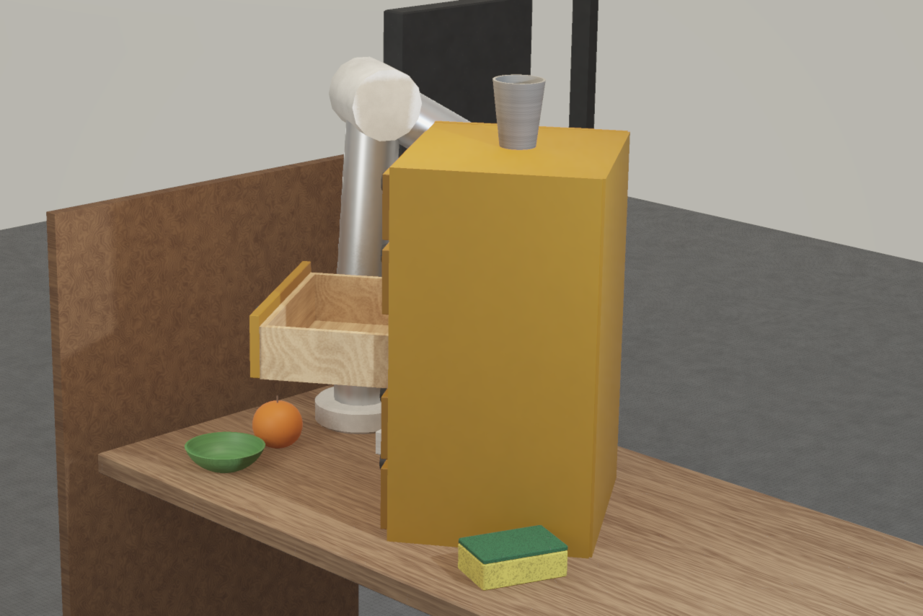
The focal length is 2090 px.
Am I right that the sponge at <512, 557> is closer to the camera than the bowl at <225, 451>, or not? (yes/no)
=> Yes
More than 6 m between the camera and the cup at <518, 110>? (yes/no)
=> No
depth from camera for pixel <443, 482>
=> 2.61 m
